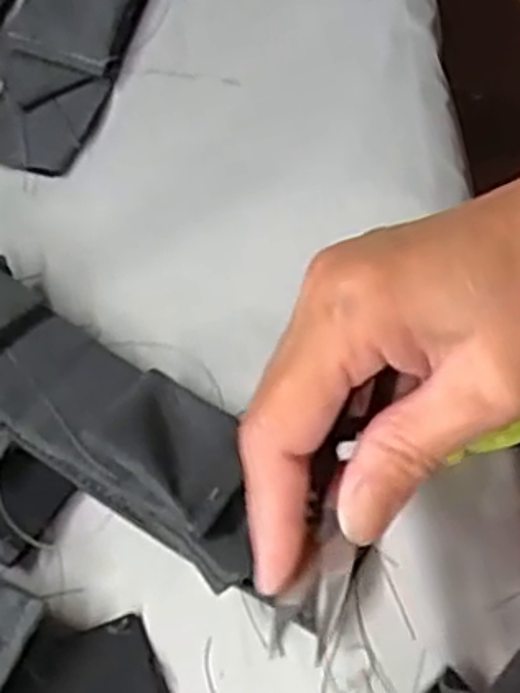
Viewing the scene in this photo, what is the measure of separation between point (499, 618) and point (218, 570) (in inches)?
3.75

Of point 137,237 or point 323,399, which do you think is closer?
point 323,399

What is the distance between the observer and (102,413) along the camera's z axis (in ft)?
1.103

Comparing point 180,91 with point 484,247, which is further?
point 180,91

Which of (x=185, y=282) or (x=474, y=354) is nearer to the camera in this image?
(x=474, y=354)

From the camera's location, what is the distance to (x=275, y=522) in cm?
25.1

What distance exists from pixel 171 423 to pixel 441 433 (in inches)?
4.94

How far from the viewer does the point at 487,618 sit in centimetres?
31.5

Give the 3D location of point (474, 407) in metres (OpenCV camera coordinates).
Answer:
(0.054, 0.015, 0.236)

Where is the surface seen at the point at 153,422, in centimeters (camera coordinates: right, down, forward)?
(-3.6, 2.6, 33.7)

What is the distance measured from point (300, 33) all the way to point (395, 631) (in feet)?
0.831

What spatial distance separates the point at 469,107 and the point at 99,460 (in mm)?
393

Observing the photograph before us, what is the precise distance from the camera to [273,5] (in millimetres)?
424

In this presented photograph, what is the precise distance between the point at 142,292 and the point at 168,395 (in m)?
0.054

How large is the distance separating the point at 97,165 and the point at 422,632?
0.227 meters

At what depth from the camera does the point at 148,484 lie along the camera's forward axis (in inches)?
12.71

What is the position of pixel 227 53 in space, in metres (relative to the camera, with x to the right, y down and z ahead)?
(-0.014, -0.129, 0.418)

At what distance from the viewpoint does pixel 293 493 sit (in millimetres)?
248

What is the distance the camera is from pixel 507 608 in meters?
0.317

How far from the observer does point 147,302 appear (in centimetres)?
38.2

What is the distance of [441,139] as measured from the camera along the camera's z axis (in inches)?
15.37
